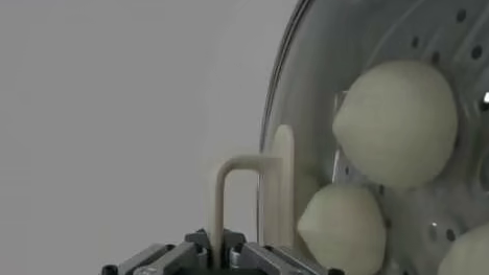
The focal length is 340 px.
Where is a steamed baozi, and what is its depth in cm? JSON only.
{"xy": [394, 122], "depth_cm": 19.5}
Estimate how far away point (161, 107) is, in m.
0.513
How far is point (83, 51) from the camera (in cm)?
49.5
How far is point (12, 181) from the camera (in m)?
0.508
